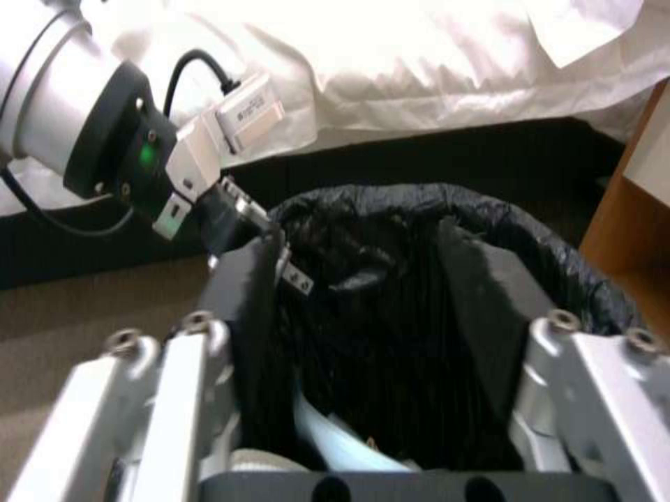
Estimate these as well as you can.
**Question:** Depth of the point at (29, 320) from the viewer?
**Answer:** 63.8 cm

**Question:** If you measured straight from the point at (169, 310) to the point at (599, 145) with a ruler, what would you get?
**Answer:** 93.2 cm

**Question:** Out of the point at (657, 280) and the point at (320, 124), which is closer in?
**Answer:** the point at (320, 124)

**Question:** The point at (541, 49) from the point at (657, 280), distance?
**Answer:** 58.5 cm

